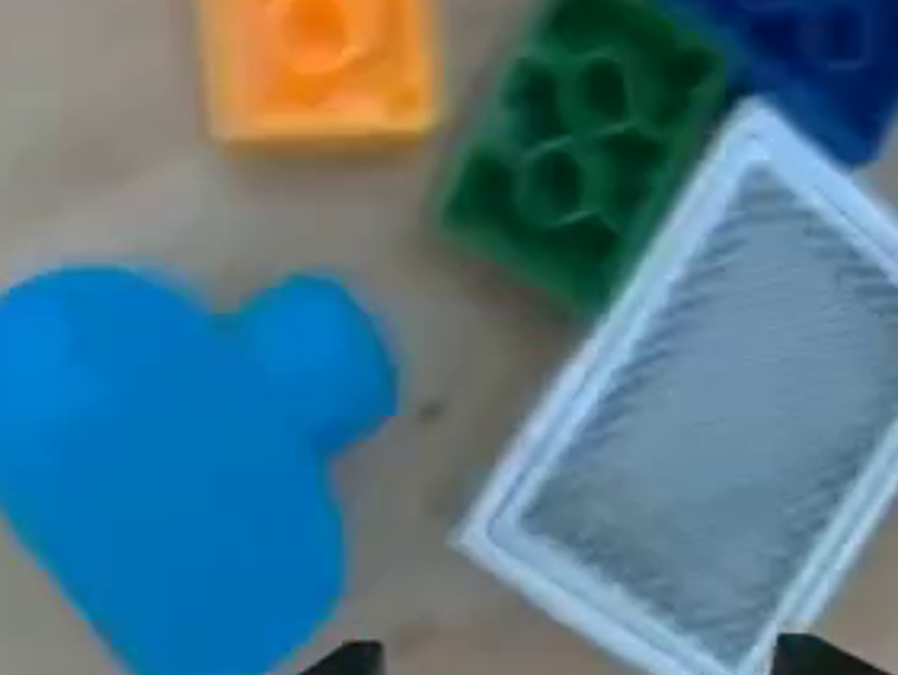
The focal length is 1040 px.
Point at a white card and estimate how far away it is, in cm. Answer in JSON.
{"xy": [727, 433], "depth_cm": 17.8}
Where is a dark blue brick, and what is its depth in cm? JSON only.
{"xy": [806, 4], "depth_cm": 16.5}
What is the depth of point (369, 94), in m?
0.152
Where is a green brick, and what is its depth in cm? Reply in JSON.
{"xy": [567, 129], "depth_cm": 15.8}
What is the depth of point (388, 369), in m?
0.155
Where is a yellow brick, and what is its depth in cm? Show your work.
Location: (314, 17)
Edge pixels: (196, 27), (436, 27)
Span in pixels = 436 - 196 = 240 px
Actual span ~ 3.4 cm
Distance = focal length * actual span / span in pixels = 1040 * 3.4 / 240 = 14.7 cm
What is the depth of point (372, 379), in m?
0.153
